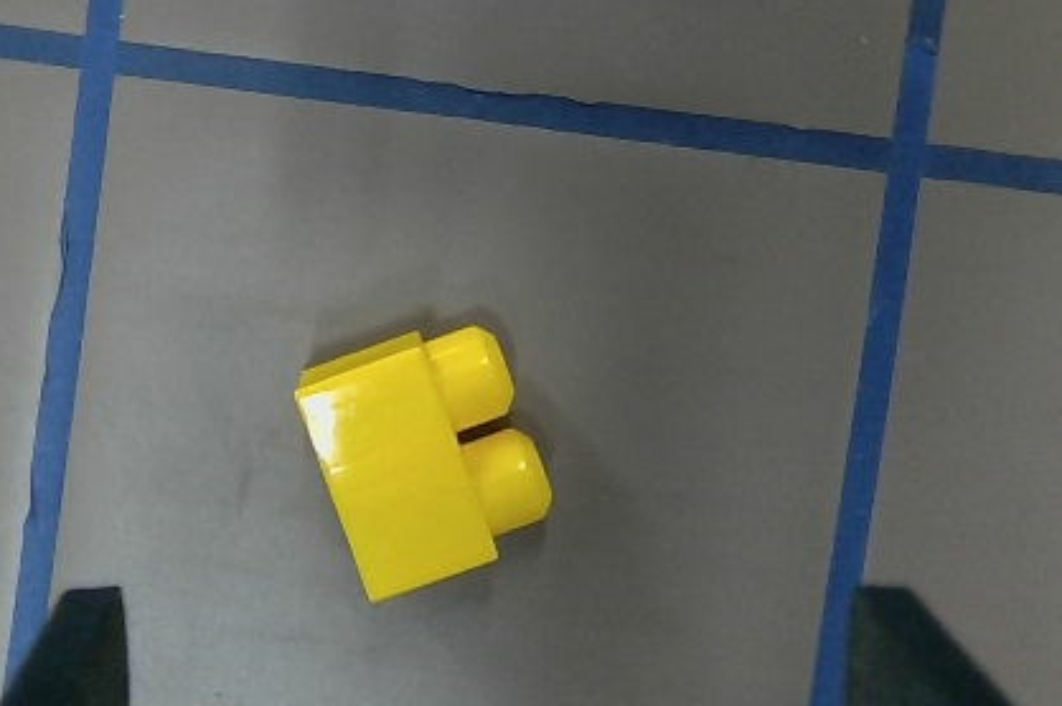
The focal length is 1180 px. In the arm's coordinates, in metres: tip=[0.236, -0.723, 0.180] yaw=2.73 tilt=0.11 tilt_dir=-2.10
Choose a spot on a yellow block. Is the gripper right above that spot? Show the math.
Yellow block: pixel (423, 496)
Where the gripper would land: (446, 394)
Offset right in the image ≈ -0.007 m
Offset up in the image ≈ -0.027 m
Image right, in the arm's axes = (cos(yaw), sin(yaw)) = (cos(2.73), sin(2.73)) = (-0.916, 0.400)
Image up, in the arm's axes = (-sin(yaw), cos(yaw)) = (-0.400, -0.916)
Move = offset right × image right + offset up × image up = -0.007 × (-0.916, 0.400) + (-0.027) × (-0.400, -0.916) = (0.017, 0.022) m
Goal = tip + move = (0.236, -0.723) + (0.017, 0.022) = (0.253, -0.701) m
Length of the move = √(0.017² + 0.022²) = 0.028 m
Lined up (within 0.02 m)? 0.028 ≥ 0.02, so no
